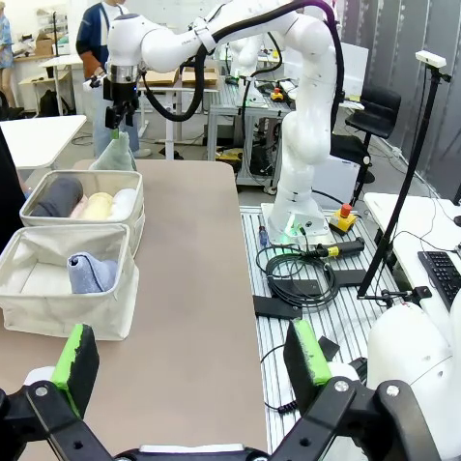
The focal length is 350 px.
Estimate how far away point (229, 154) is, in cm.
293.5
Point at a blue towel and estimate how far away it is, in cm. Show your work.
Location: (92, 275)
Endpoints: (92, 256), (92, 293)
Apparent size = 293 - 256 = 37 px
Physical size ≈ 6.7 cm
Depth = focal length * physical size / apparent size = 350 * 6.7 / 37 = 63.4 cm
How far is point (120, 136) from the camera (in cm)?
100.7
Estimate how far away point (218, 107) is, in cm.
225.7
